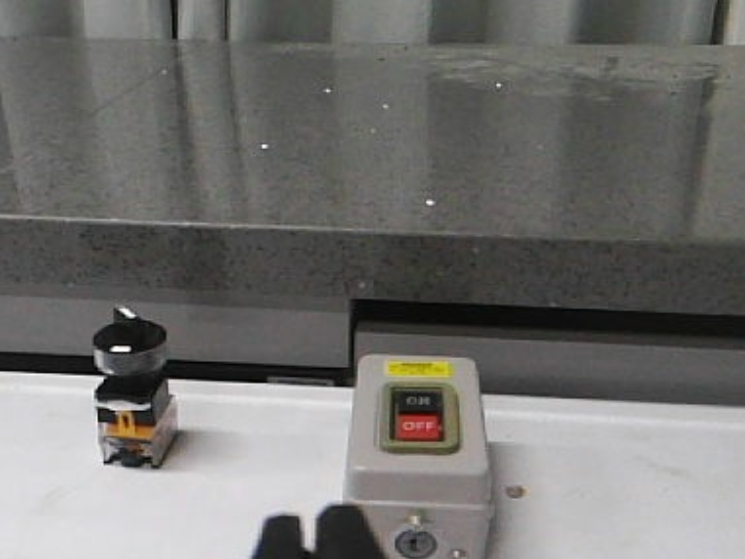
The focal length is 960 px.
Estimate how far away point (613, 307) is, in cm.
49.5
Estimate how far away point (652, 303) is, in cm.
49.1
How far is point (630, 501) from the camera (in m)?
0.44
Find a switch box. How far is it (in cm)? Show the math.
Location: (417, 460)
Endpoints: (349, 461), (487, 461)
Apparent size = 487 - 349 = 138 px
Physical size ≈ 5.5 cm
Distance = focal length · physical size / apparent size = 960 · 5.5 / 138 = 38.3 cm
